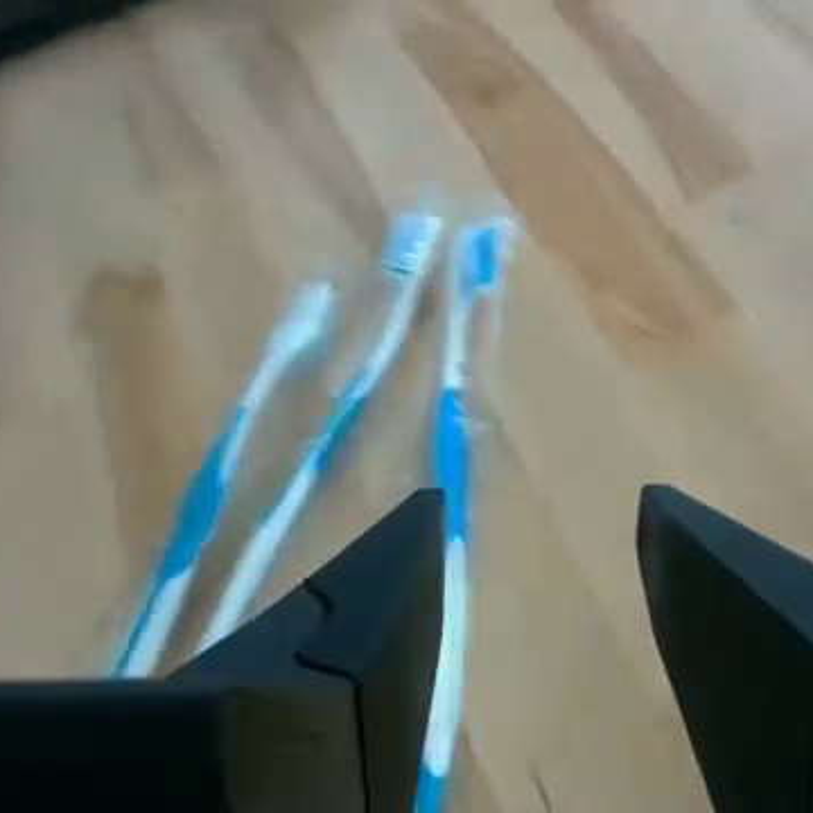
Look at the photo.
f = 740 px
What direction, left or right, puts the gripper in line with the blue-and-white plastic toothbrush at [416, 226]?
left
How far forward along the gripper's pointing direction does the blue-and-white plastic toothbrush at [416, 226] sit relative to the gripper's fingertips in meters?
0.183 m
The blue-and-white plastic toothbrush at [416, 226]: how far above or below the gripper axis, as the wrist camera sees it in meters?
up by 0.019 m
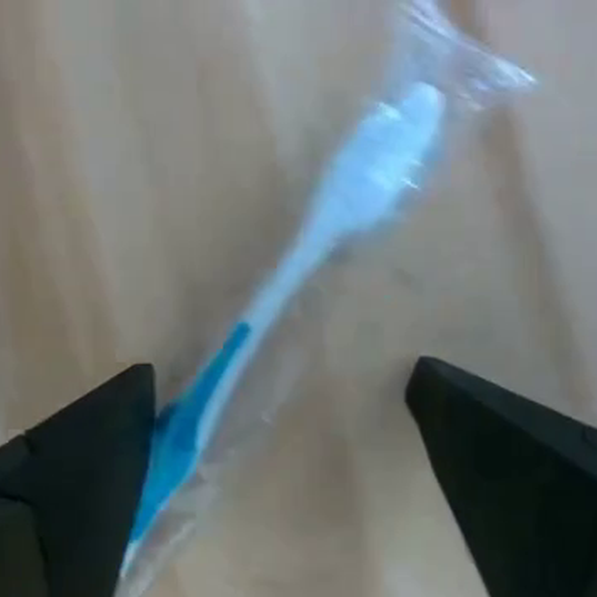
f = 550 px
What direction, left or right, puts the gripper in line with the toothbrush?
right
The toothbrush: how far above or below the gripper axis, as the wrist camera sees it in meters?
up by 0.046 m
